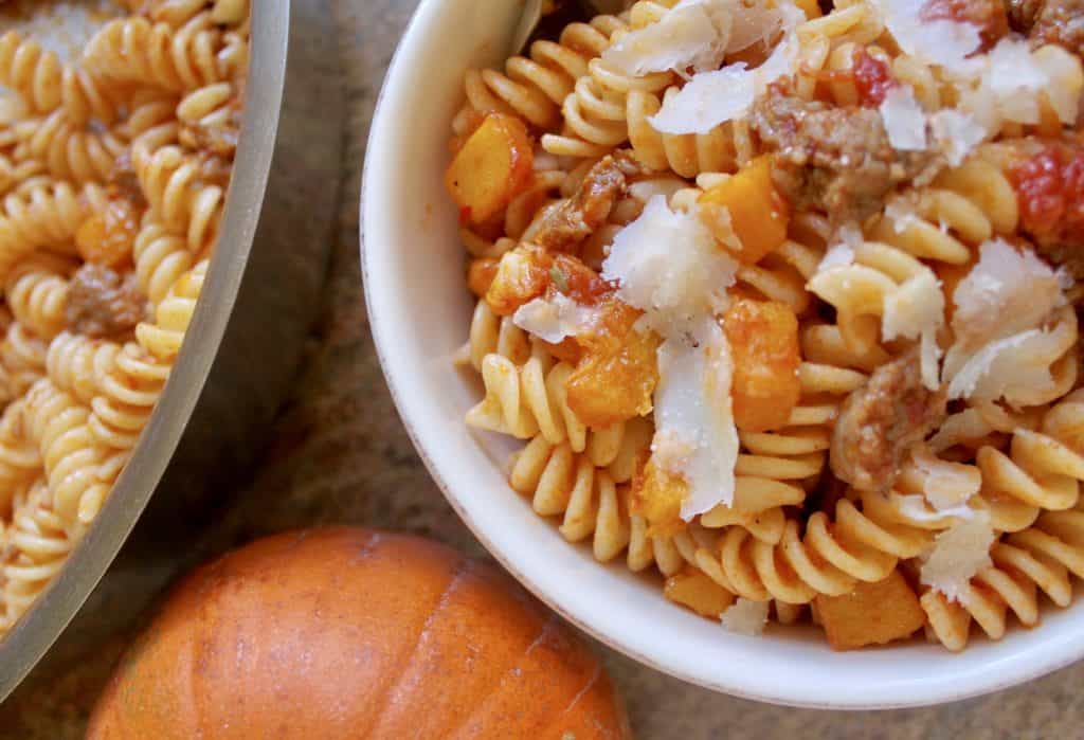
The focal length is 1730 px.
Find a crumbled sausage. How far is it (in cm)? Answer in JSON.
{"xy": [834, 155], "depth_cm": 28.8}
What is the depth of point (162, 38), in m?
0.37
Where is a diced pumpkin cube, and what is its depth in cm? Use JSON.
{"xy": [763, 363], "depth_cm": 29.3}
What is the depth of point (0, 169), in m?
0.39
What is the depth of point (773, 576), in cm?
30.7
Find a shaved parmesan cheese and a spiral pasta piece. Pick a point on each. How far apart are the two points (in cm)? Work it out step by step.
Shaved parmesan cheese: at (697, 416), depth ≈ 29.8 cm
Spiral pasta piece: at (539, 74), depth ≈ 32.8 cm
Difference across the image ≈ 7.0 cm
Depth difference = 32.8 - 29.8 = 3.0 cm
Distance = √(difference across the image² + depth difference²) = √(7.0² + 3.0²) = 7.6 cm
